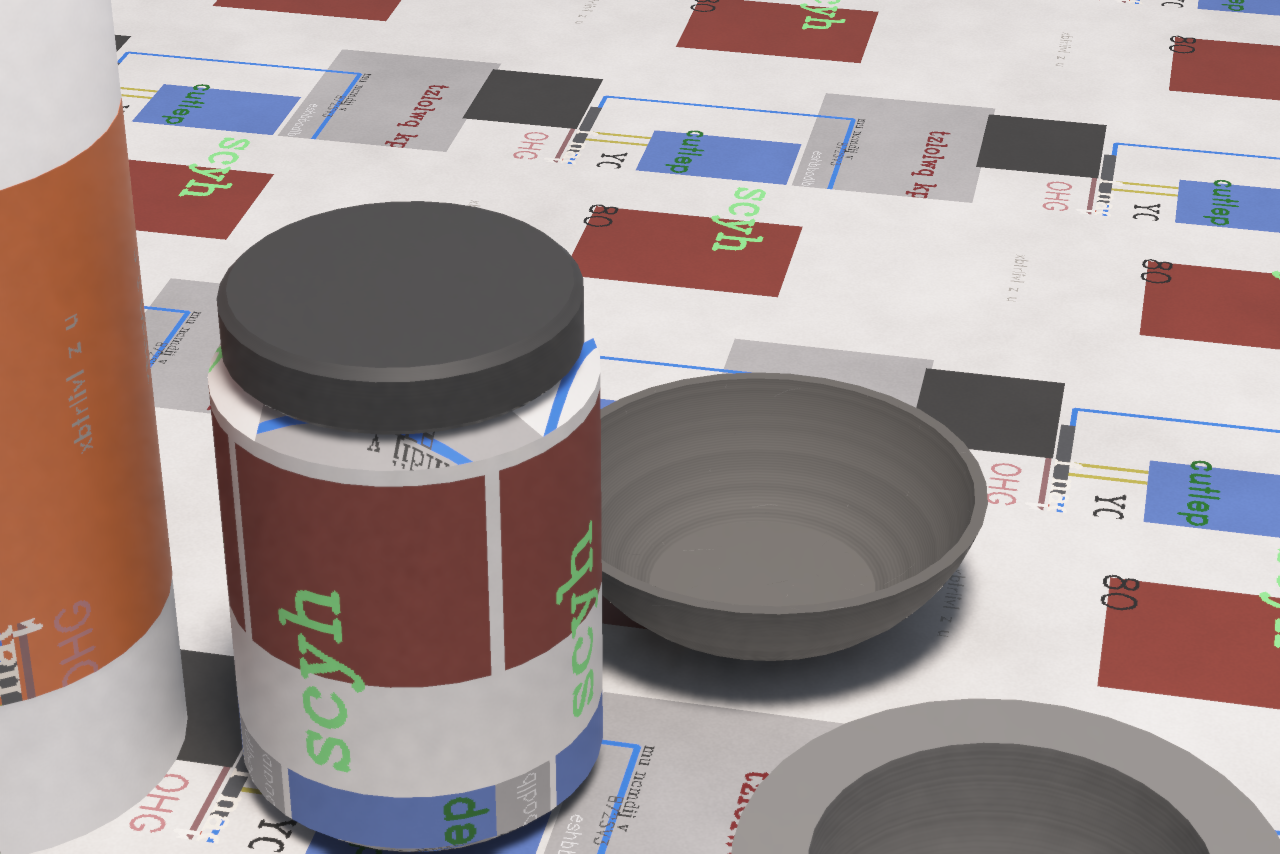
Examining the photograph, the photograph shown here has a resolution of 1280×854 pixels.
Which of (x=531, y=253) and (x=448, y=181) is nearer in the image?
(x=531, y=253)

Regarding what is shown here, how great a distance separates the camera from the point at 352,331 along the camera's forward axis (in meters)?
0.537

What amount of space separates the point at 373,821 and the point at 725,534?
144 mm

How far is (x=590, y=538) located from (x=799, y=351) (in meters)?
0.211

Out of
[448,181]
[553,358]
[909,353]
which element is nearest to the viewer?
[553,358]

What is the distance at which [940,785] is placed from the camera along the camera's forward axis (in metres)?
0.548

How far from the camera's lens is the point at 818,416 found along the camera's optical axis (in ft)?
2.276

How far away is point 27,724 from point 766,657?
16.6 centimetres

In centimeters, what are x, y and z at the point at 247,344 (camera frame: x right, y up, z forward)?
(-7.6, 1.6, 53.6)

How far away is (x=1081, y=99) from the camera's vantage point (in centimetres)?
91.3

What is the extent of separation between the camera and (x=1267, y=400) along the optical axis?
749 mm

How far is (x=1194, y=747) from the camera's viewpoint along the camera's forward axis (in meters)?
0.620

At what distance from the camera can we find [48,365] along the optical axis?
53.7 cm

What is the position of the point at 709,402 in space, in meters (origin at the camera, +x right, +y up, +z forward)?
(0.018, 0.006, 0.694)

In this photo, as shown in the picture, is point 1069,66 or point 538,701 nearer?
point 538,701

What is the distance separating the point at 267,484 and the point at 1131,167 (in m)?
0.409

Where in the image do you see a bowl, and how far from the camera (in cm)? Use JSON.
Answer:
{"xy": [779, 512], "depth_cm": 69.1}

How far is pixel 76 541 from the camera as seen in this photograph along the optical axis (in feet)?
1.835
